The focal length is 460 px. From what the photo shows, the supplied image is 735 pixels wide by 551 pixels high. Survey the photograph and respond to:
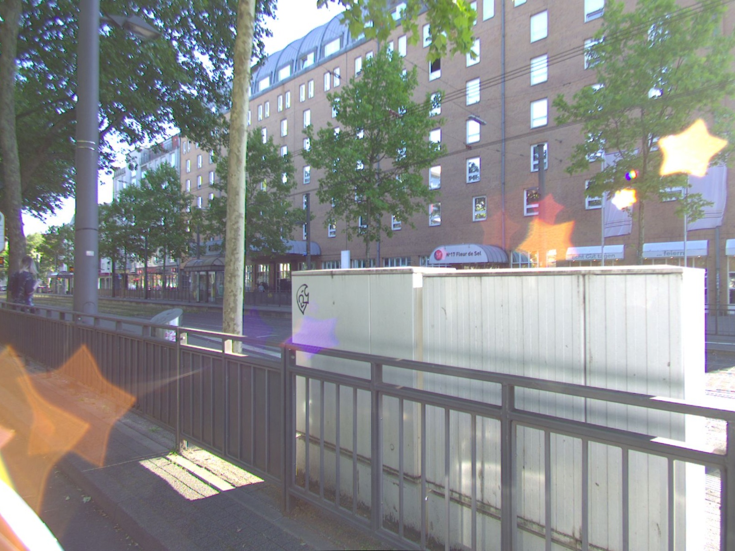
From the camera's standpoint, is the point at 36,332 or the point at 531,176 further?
the point at 531,176

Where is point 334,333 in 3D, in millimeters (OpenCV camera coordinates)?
(-1087, 1880, 15236)

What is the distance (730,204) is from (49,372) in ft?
91.8

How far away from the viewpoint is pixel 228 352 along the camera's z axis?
968 cm

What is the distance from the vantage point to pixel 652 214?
2476 centimetres

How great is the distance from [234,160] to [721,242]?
2638cm

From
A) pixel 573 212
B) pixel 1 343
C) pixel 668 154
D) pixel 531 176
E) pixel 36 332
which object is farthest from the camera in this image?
pixel 531 176

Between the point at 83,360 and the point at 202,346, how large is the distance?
172 inches

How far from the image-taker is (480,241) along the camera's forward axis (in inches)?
1261

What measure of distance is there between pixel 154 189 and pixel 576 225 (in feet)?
108

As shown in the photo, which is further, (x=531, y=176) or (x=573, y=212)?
(x=531, y=176)

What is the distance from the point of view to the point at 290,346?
39.2ft

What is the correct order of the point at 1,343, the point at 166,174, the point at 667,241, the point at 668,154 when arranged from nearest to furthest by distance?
the point at 1,343 → the point at 668,154 → the point at 667,241 → the point at 166,174

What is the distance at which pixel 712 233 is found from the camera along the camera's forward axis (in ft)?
75.0

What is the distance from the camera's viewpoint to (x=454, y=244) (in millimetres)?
33538

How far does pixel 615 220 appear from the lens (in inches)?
852

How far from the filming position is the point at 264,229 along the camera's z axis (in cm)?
2891

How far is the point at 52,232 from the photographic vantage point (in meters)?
68.5

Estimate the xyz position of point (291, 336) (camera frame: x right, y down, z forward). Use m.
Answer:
(-2.38, 1.86, 14.39)

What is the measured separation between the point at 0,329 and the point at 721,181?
2465 centimetres

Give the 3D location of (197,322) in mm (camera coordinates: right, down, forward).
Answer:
(-7513, 2035, 20391)

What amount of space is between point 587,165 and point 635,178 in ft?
4.69

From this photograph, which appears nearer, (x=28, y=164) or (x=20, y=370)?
(x=20, y=370)
